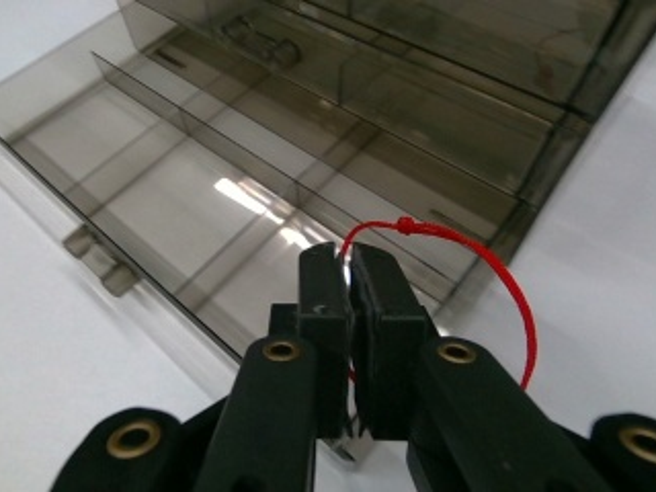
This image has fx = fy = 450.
### Camera-to-spot at pixel 634,115 range, in mm?
216 millimeters

### Is the spot at pixel 197,292 or the smoky box at 275,193 the nearer one?
the spot at pixel 197,292

### quick check: the spot at pixel 554,269 or the spot at pixel 13,89 closer to cam?
the spot at pixel 554,269

### So how far is the smoky box at 275,193 from the spot at pixel 144,351, in mm?
84 millimeters

### Estimate the camera's range to the spot at pixel 437,466. I need it in mm.
69 millimeters

### Checking: how far is the spot at pixel 144,351 from my camera right now, in mm?
157 millimeters

